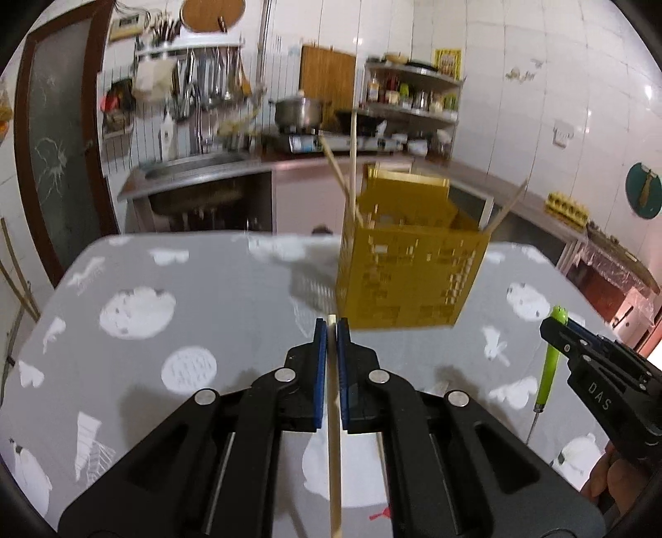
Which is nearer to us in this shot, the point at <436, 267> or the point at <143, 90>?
point at <436, 267>
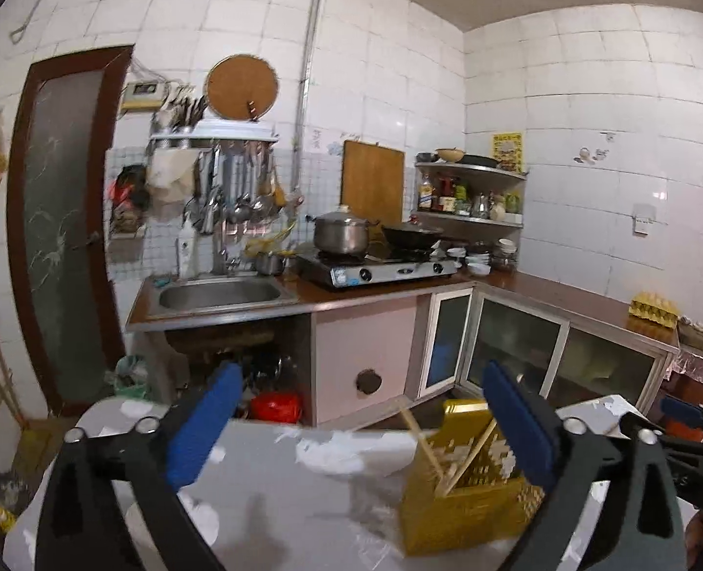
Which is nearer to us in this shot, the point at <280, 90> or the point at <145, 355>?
point at <145, 355>
